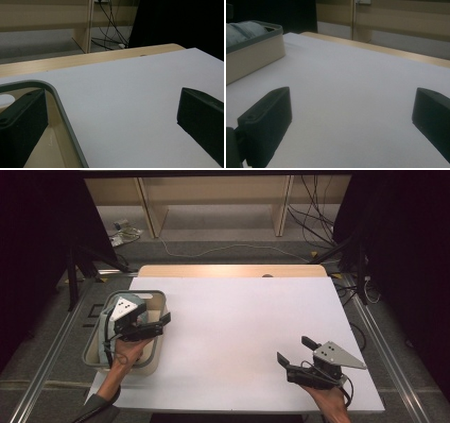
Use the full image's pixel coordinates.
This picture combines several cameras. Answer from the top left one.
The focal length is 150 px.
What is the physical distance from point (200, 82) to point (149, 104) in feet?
0.679

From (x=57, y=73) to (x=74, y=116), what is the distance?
0.502 ft

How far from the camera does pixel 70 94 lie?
33.9 cm

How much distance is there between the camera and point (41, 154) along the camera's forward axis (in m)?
0.226

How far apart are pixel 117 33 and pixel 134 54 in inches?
56.55

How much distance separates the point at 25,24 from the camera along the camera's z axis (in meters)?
1.387

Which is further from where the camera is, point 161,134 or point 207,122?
point 161,134

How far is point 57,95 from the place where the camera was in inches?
7.42

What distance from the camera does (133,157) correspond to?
9.73 inches

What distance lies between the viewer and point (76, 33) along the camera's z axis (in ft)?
6.591

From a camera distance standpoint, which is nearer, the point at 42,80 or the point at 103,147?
the point at 103,147

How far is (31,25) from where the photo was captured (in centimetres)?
142.6

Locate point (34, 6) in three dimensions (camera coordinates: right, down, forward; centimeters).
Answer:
(-71.1, -71.1, 133.8)

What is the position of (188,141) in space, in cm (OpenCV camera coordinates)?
(14.0, 10.6, 28.8)

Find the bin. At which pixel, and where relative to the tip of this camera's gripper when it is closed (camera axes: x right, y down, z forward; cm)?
[57,105], offset (-6.7, 1.9, 6.7)

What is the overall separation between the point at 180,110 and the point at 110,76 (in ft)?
1.080

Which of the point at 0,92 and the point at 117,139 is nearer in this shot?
the point at 0,92

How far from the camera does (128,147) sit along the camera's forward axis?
0.259 m
